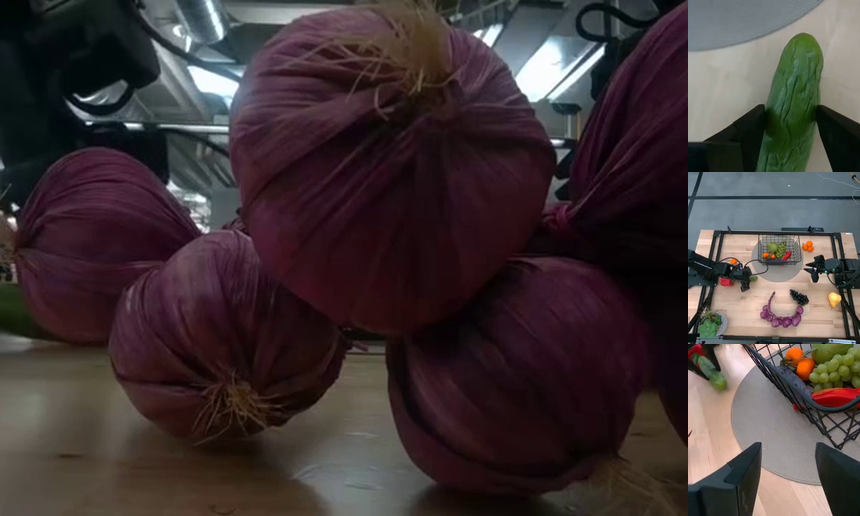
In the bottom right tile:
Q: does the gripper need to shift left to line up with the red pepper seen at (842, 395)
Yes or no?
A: no
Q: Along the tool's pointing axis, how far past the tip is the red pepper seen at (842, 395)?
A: 16.5 cm
